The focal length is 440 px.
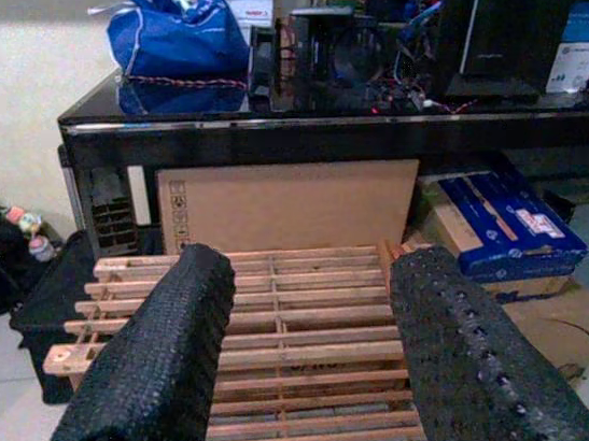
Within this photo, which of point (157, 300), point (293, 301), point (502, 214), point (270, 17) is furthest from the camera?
point (270, 17)

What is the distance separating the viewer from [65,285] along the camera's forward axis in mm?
944

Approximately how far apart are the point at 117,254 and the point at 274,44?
0.426 meters

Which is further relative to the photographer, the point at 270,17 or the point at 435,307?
the point at 270,17

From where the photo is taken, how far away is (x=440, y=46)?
0.661 m

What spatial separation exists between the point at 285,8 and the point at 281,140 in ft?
2.285

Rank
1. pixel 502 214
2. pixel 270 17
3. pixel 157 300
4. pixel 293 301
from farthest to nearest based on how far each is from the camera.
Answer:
pixel 270 17 → pixel 502 214 → pixel 293 301 → pixel 157 300

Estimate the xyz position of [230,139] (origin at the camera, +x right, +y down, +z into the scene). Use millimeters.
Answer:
(-95, -120, 640)

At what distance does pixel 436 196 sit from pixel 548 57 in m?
0.285

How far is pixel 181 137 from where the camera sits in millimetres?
625

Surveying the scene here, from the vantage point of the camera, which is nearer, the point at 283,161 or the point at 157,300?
the point at 157,300

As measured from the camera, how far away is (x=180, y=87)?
800 millimetres

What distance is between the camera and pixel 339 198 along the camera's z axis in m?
0.734

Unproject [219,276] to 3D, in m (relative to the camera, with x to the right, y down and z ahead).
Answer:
(-0.016, 0.012, 0.091)

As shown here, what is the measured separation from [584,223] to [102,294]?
982 millimetres

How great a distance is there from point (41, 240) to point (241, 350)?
0.946 m

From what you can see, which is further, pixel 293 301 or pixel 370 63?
pixel 370 63

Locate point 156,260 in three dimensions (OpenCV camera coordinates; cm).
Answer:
(-21.6, 6.3, 67.2)

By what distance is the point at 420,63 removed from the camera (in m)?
0.722

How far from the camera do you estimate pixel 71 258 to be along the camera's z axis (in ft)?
3.424

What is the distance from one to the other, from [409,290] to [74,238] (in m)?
1.188

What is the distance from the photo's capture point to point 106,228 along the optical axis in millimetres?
680

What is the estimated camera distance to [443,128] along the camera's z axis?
69.0cm
